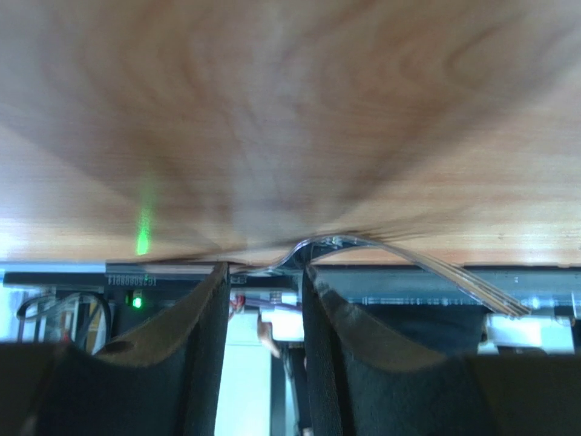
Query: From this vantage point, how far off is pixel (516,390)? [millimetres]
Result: 32 mm
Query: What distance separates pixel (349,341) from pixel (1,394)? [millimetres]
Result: 61 mm
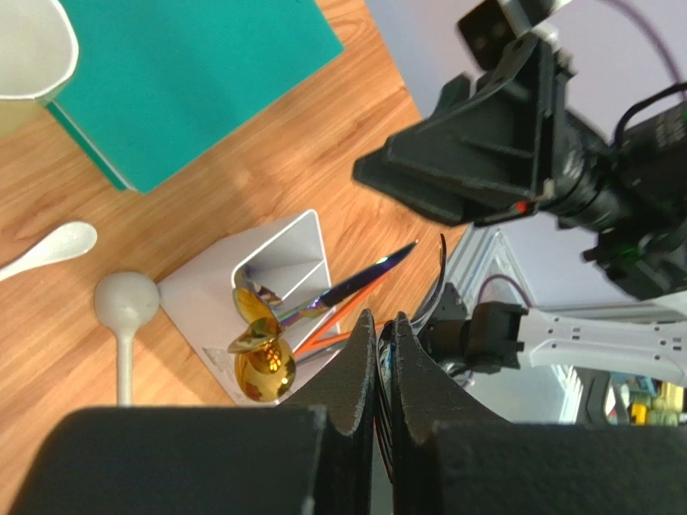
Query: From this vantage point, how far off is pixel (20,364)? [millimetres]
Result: 347 mm
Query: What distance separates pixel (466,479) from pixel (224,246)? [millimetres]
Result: 404 mm
